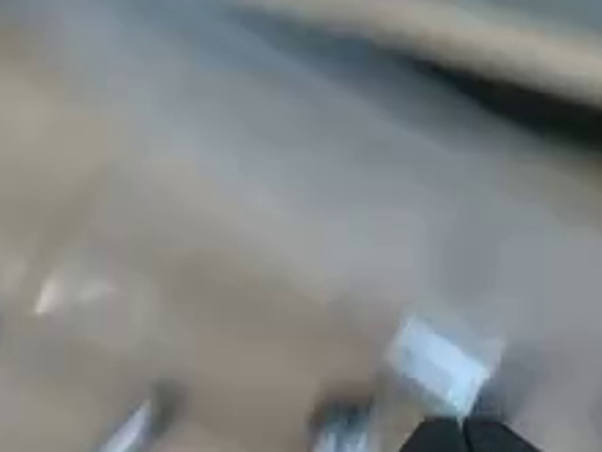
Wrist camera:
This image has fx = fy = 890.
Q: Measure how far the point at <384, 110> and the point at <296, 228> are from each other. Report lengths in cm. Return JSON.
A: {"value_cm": 5.5}
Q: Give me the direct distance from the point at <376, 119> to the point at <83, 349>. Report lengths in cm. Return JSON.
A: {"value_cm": 13.8}
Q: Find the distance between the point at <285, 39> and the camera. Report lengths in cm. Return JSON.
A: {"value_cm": 35.5}
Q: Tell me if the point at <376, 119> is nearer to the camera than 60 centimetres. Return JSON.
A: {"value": true}
